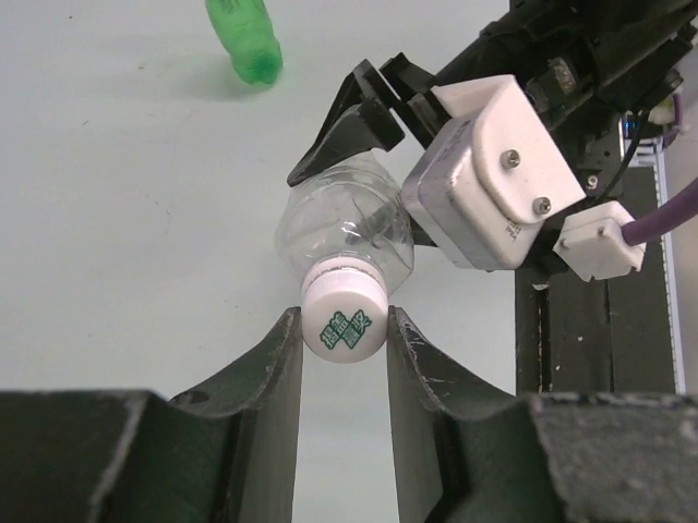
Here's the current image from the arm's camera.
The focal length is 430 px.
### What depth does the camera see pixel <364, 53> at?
20.5 in

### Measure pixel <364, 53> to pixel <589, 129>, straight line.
10.7 in

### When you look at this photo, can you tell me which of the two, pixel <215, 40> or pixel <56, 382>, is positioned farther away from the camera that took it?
pixel <215, 40>

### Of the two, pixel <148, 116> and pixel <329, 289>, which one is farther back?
pixel <148, 116>

